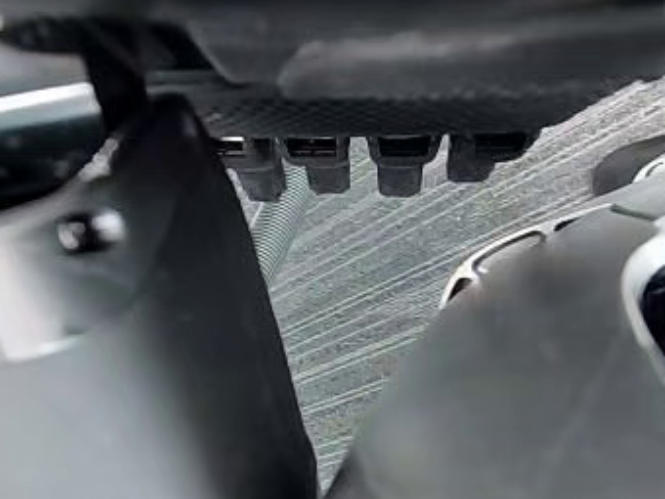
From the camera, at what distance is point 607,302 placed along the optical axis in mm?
89

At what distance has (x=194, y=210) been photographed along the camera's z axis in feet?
0.204

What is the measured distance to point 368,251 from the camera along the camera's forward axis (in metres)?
0.789

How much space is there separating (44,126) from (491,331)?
0.067m

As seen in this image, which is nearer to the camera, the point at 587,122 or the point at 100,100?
the point at 100,100

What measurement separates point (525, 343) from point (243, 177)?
2.72 inches

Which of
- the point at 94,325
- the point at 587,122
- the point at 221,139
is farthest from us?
the point at 587,122

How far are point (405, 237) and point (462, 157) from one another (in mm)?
636

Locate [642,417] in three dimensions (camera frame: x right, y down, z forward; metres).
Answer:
(0.038, 0.020, 0.069)

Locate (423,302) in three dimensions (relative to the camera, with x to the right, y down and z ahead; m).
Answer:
(0.116, 0.070, 0.753)

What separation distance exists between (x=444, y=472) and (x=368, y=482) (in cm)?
1.0

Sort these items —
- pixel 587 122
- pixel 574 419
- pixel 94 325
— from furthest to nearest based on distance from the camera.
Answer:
pixel 587 122, pixel 574 419, pixel 94 325

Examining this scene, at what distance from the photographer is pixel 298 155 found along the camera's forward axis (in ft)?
0.389

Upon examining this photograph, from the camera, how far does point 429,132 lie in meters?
0.097

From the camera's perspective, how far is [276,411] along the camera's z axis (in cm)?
6.7

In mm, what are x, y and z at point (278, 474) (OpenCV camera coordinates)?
(-6, 25, 65)

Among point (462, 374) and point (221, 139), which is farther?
point (221, 139)

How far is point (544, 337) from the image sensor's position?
0.282ft

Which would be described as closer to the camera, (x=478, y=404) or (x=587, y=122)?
(x=478, y=404)

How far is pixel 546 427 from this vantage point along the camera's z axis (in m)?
0.072

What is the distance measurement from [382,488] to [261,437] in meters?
0.019

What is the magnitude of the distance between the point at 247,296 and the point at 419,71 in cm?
3.1

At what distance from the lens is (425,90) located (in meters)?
0.073
